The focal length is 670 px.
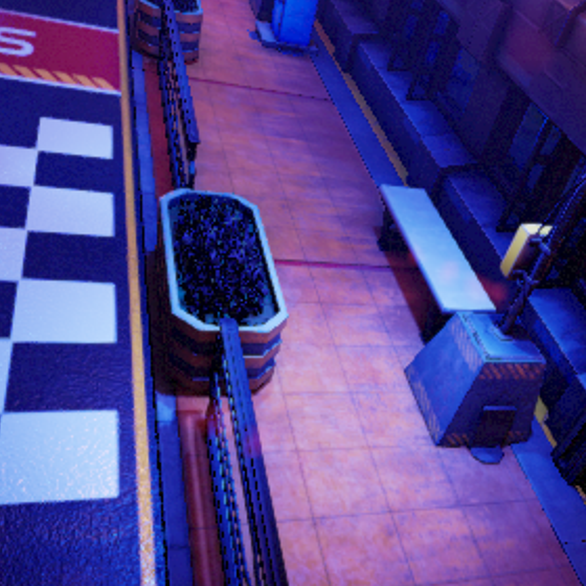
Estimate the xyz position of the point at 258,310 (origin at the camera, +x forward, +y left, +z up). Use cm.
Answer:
(630, 29, -19)

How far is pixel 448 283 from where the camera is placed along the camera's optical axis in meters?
7.32

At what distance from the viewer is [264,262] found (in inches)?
269

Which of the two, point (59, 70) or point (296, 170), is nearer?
point (296, 170)

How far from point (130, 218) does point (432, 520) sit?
5231 mm

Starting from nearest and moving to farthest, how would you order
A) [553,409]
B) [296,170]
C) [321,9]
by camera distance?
[553,409]
[296,170]
[321,9]

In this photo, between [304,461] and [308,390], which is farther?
[308,390]

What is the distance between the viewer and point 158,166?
9383 mm

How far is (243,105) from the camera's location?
11.5 m

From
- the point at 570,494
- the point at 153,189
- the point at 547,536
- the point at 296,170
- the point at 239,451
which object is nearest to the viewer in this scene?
the point at 239,451

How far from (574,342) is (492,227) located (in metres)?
2.21

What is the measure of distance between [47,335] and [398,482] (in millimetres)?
3681

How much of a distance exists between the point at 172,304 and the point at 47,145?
469 centimetres

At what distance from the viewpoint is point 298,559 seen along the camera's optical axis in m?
5.16

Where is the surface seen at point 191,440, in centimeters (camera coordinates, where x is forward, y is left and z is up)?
(589, 86, -131)

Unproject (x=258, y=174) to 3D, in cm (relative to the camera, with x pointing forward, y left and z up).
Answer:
(981, 43, 164)

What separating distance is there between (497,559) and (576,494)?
1.30 m

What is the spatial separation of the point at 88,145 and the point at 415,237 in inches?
189

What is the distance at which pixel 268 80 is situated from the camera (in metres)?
12.6

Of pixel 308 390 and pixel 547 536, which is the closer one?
pixel 547 536

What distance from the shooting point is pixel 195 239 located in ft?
22.4

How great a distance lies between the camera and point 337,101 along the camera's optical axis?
12.5m

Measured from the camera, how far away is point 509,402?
6.28 metres
